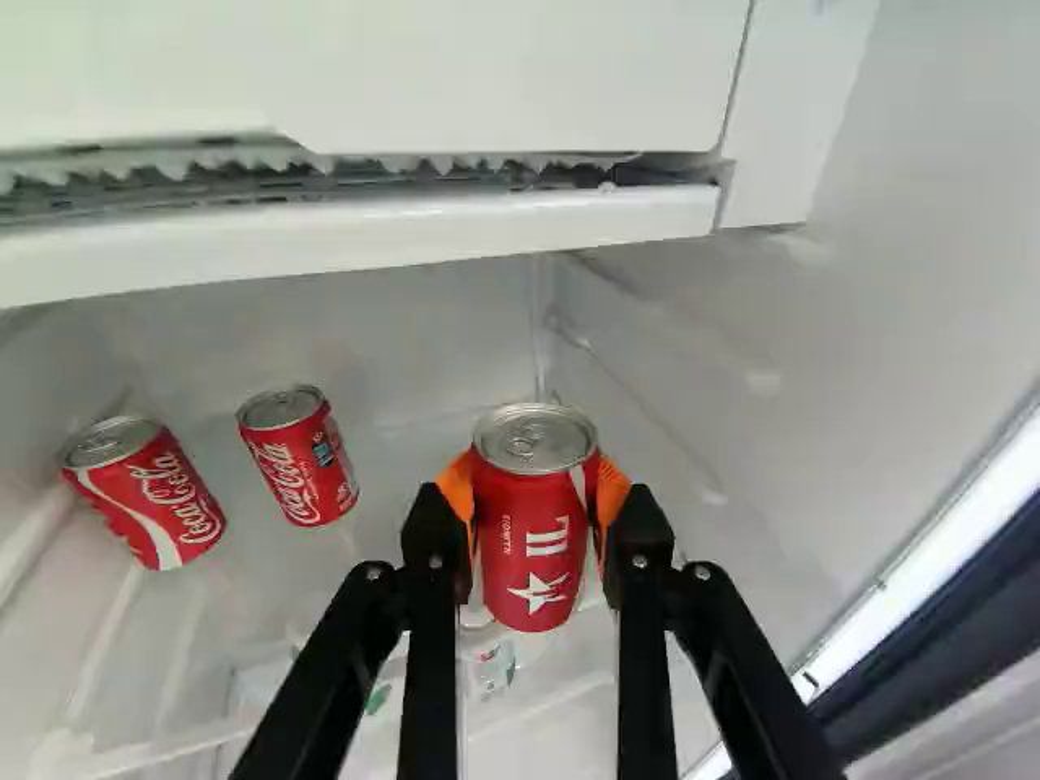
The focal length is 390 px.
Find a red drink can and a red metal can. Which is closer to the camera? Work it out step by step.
Red drink can: at (537, 447), depth ≈ 17.1 cm
Red metal can: at (127, 463), depth ≈ 23.3 cm
Depths: 17.1 < 23.3
Closer: red drink can
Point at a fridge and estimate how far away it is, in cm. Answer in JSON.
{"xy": [569, 210], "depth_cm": 12.1}
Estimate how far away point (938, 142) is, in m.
0.113
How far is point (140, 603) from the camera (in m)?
0.269
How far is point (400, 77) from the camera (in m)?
0.087
